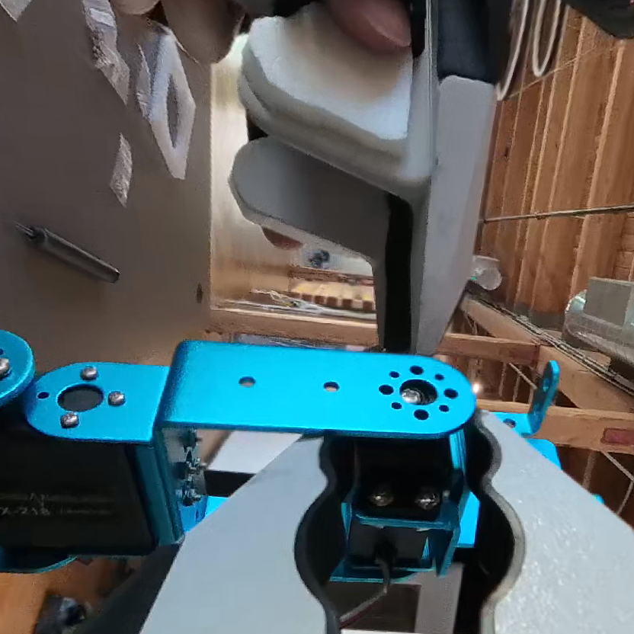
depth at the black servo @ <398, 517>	0.13 m
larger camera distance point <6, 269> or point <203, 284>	Point <203, 284>
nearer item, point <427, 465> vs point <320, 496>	Point <320, 496>
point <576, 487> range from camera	0.10 m
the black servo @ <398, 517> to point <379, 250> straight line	0.09 m
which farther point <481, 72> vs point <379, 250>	Point <379, 250>
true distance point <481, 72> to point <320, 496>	0.11 m
